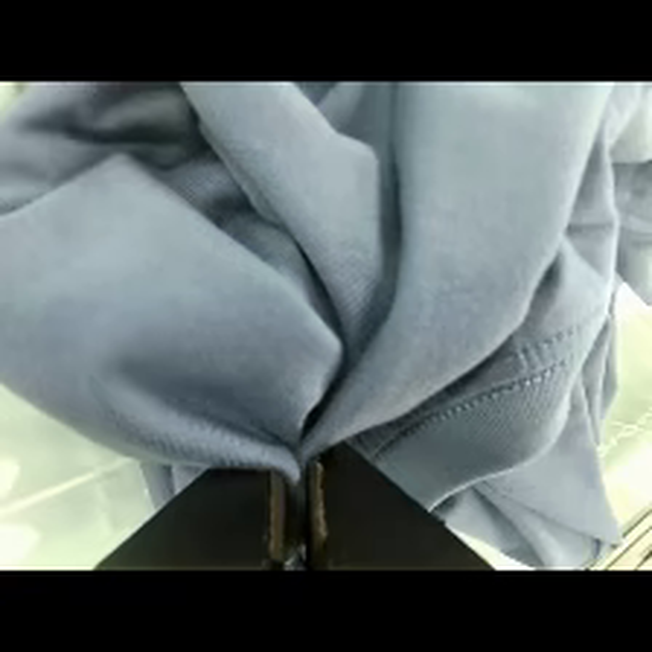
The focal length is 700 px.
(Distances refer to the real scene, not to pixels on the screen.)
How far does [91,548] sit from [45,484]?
0.089 ft

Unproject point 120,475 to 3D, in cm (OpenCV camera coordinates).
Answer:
(-5.5, 4.2, 21.1)

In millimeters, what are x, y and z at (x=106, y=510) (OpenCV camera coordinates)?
(-59, 52, 210)

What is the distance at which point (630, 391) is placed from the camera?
0.42 m

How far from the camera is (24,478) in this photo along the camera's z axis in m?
0.19

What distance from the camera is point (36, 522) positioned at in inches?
7.75

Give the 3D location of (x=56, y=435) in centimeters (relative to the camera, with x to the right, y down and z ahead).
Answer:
(-6.9, 2.7, 19.6)

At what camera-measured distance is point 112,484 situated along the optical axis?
0.689 ft

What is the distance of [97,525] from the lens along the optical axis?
209mm

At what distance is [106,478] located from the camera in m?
0.21

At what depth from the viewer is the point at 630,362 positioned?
16.43 inches

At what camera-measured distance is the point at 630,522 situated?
1.494ft

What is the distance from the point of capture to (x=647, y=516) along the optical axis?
46.4cm

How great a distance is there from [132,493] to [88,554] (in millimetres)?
21
